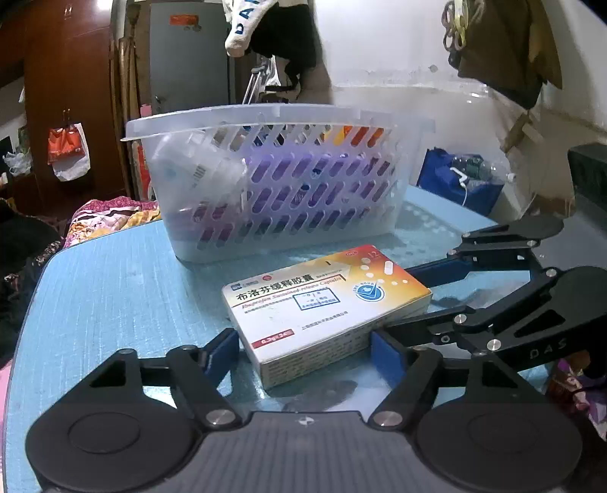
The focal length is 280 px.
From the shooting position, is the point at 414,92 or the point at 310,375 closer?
the point at 310,375

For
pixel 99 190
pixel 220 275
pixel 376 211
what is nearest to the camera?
pixel 220 275

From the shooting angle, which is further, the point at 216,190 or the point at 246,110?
the point at 216,190

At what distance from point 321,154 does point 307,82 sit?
1.377 meters

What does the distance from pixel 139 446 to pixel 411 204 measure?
1.357ft

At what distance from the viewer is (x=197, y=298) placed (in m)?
0.199

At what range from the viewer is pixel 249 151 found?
0.191 meters

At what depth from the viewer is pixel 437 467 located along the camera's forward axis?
0.038m

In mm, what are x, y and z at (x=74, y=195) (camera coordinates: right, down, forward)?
(-1825, -585, 1644)

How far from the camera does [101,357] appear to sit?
0.144m

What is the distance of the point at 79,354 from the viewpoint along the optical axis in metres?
0.142

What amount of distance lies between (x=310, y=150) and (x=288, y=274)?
0.101 meters

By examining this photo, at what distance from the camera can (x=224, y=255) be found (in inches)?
9.51

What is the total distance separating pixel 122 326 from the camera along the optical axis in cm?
16.9

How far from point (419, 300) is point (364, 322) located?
0.145ft

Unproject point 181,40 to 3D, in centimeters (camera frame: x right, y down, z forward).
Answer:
(-107.1, -201.6, 169.5)

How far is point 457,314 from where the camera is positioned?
0.131 m

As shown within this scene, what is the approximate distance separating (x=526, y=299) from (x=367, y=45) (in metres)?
1.210

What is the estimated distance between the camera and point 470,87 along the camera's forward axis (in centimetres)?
61.7

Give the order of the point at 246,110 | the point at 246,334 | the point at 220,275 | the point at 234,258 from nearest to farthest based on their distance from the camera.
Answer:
1. the point at 246,334
2. the point at 246,110
3. the point at 220,275
4. the point at 234,258

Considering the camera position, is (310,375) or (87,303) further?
(87,303)

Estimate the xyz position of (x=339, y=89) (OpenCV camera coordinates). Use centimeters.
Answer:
(16.6, -82.4, 109.9)

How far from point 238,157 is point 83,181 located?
2.308 meters
